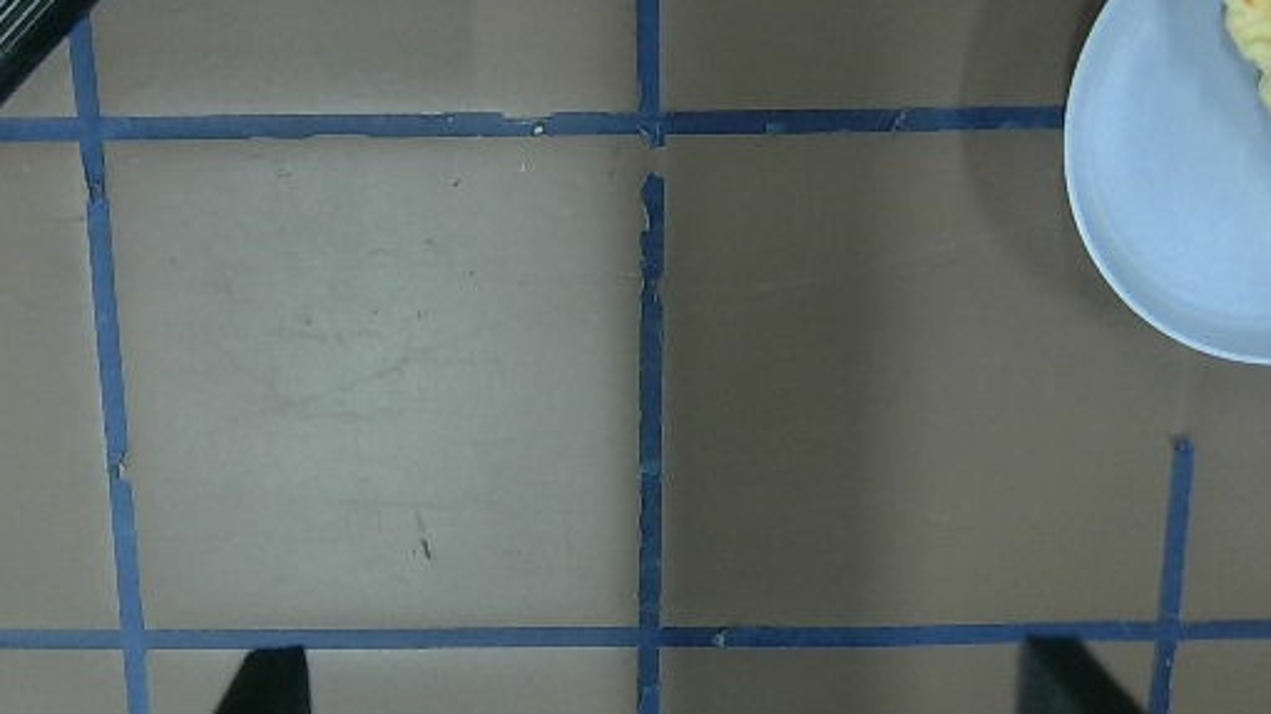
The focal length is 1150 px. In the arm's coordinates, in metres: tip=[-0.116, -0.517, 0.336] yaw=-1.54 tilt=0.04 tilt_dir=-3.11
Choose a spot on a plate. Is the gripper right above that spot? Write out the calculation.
Plate: pixel (1207, 220)
Spot straight below the gripper: (597, 264)
Offset right in the picture: about 0.264 m
Offset up in the picture: about 0.014 m
Picture right, in the arm's axes = (cos(yaw), sin(yaw)) = (cos(-1.54), sin(-1.54)) = (0.031, -1.000)
Picture up, in the arm's axes = (-sin(yaw), cos(yaw)) = (1.000, 0.031)
Move = offset right * picture right + offset up * picture up = 0.264 * (0.031, -1.000) + 0.014 * (1.000, 0.031) = (0.022, -0.264) m
New position = tip + move = (-0.116, -0.517) + (0.022, -0.264) = (-0.094, -0.781) m
Length of the move = sqrt(0.022^2 + (-0.264)^2) = 0.265 m
Lined up (within 0.02 m)? 0.265 >= 0.02, so no
